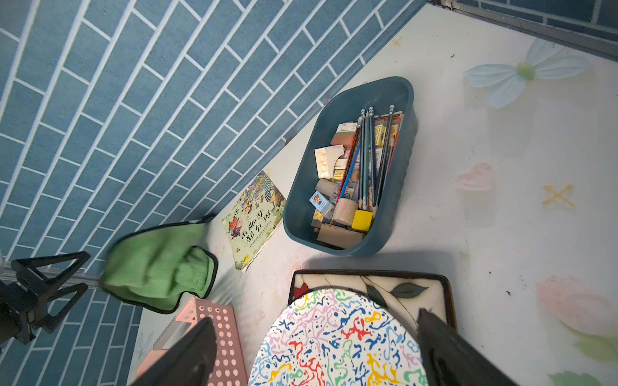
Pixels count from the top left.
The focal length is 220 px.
(1) The surface at (x=75, y=23) vs the cloth @ (x=156, y=264), which is nearer the lens?
(A) the cloth @ (x=156, y=264) (B) the surface at (x=75, y=23)
Solution: (B)
(2) The surface at (x=473, y=271) vs the surface at (x=261, y=104), which is nearer the lens?
(A) the surface at (x=261, y=104) (B) the surface at (x=473, y=271)
Solution: (B)
(3) The surface at (x=475, y=212) vs the surface at (x=353, y=41), which is nearer the lens?
(A) the surface at (x=475, y=212) (B) the surface at (x=353, y=41)
Solution: (A)
(4) The surface at (x=346, y=349) vs the surface at (x=283, y=134), which is nearer the lens?
(A) the surface at (x=283, y=134) (B) the surface at (x=346, y=349)
Solution: (B)
(5) Using depth, how far is the cloth @ (x=156, y=264) from the surface at (x=473, y=271)?
(A) 1024 millimetres (B) 264 millimetres (C) 652 millimetres (D) 415 millimetres
Solution: (C)
(6) Tell me the distance between the surface at (x=346, y=349) and the surface at (x=283, y=134).
(A) 106 millimetres (B) 1007 millimetres (C) 476 millimetres (D) 225 millimetres
Solution: (C)
